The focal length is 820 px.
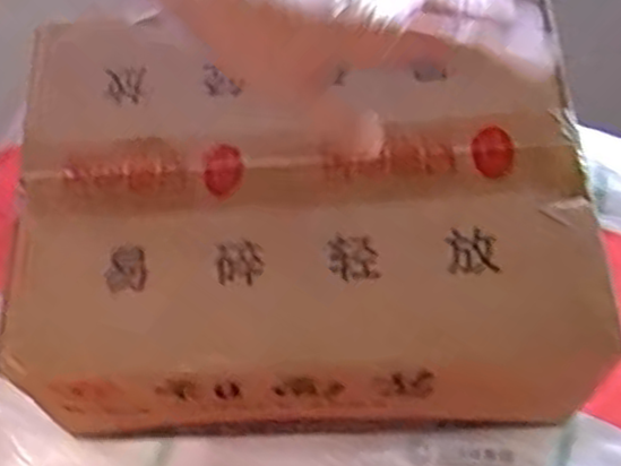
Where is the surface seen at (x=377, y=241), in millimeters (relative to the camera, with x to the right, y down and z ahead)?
(36, 5, 448)

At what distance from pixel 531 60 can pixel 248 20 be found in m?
0.13

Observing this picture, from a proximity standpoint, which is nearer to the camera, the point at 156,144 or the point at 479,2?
the point at 479,2

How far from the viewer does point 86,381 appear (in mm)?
438

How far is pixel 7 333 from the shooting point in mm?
431

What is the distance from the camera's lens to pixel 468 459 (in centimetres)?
52.7

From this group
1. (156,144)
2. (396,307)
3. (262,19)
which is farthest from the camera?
(156,144)

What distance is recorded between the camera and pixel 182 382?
43.9 cm

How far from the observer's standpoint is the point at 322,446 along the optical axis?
528 mm

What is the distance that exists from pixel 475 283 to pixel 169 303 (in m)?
0.16

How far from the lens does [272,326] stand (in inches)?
17.16

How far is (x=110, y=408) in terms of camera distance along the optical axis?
470mm

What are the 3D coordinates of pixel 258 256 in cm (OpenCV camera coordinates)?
(-2.8, 1.3, 44.8)

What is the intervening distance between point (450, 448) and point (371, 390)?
4.33 inches

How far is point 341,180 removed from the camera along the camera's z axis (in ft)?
1.53

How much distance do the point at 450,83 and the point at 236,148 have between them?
0.13 metres

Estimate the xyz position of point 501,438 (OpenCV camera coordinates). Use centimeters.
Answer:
(12.1, 13.0, 53.1)

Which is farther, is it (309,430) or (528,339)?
(309,430)

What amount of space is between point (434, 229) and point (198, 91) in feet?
0.55

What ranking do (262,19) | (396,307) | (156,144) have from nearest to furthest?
1. (262,19)
2. (396,307)
3. (156,144)

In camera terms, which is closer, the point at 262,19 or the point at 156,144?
the point at 262,19

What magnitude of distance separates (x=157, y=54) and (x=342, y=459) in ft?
0.92

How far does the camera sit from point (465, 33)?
0.40 m
